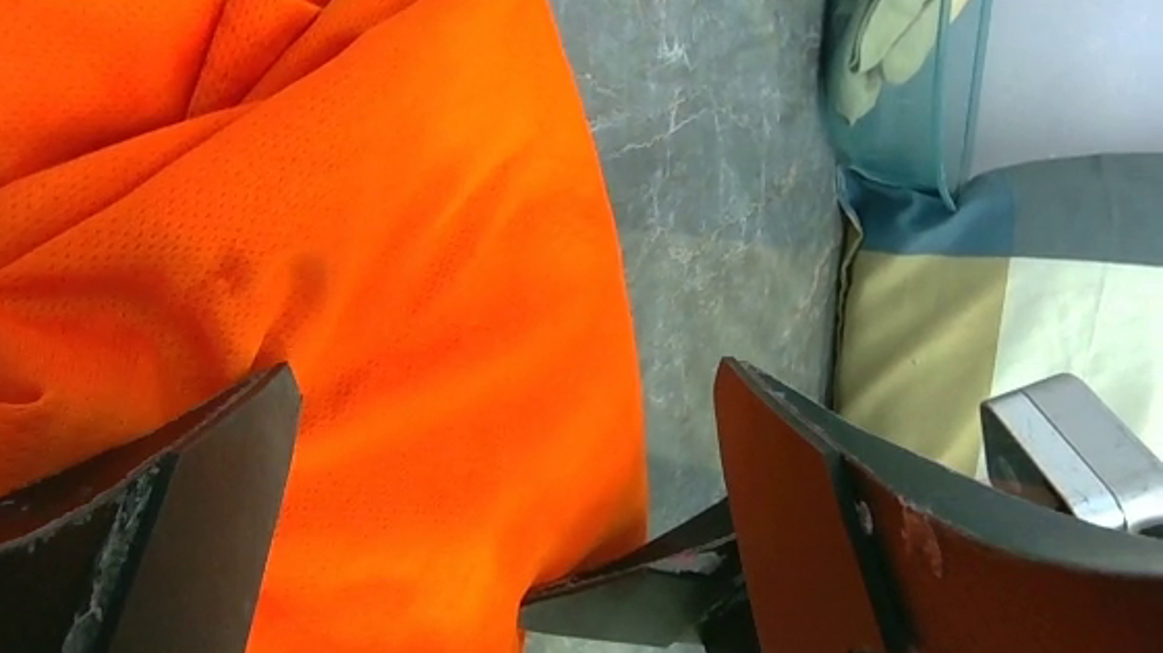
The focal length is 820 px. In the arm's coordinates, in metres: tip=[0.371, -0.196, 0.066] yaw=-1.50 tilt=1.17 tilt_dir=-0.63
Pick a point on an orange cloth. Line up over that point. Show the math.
Orange cloth: pixel (123, 191)
Going straight down, the gripper lands at: (376, 366)
Gap right in the picture ~ -0.052 m
Gap up in the picture ~ 0.035 m
Picture right, in the arm's axes = (cos(yaw), sin(yaw)) = (cos(-1.50), sin(-1.50)) = (0.071, -0.997)
Picture up, in the arm's axes = (-sin(yaw), cos(yaw)) = (0.997, 0.071)
Move = gap right * picture right + gap up * picture up = -0.052 * (0.071, -0.997) + 0.035 * (0.997, 0.071) = (0.031, 0.054) m
Target = tip + move = (0.371, -0.196) + (0.031, 0.054) = (0.402, -0.142) m
Distance to move = sqrt(0.031**2 + 0.054**2) = 0.062 m
Already lined up (within 0.02 m)? 0.062 >= 0.02, so no
